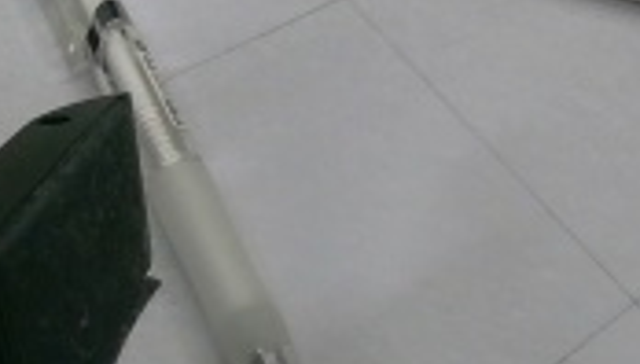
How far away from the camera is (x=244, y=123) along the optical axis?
163mm

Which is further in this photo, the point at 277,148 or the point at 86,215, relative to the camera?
the point at 277,148

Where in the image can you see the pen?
(156, 145)

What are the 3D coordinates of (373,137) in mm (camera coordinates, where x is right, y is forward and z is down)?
(11, 163, -9)

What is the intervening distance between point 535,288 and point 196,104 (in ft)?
0.250

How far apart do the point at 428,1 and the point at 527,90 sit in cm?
3.2

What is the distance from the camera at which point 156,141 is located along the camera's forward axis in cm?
15.5

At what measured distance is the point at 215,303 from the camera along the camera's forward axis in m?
0.138

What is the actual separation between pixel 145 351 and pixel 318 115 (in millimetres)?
59

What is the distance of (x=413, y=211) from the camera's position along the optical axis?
153mm

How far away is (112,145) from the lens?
99 mm

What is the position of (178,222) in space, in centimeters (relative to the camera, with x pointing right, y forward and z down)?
(-2.5, 14.7, 0.8)

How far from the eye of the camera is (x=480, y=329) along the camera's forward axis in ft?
0.463

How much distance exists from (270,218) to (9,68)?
0.063 m

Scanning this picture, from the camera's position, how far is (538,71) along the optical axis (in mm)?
174

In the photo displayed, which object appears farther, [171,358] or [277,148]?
[277,148]

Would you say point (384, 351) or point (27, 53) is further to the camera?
point (27, 53)

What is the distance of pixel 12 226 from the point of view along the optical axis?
0.077 meters
